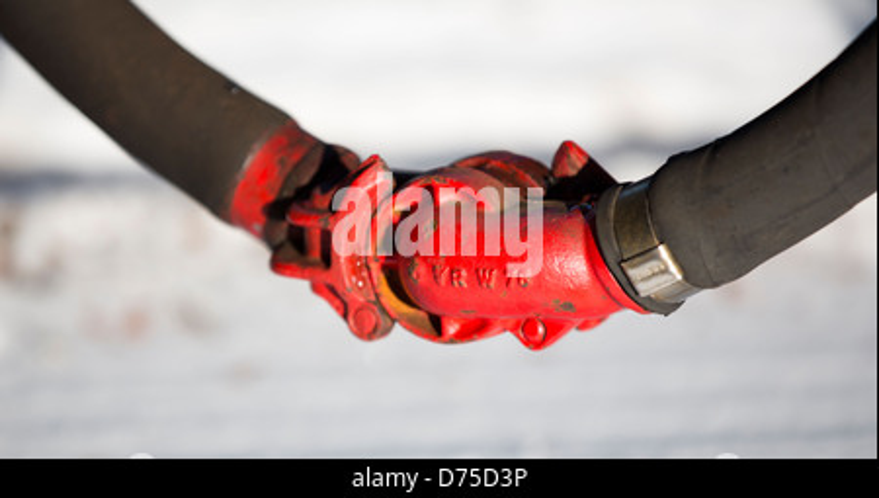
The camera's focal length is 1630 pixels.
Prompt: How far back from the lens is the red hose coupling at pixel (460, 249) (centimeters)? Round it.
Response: I'd say 85 cm.

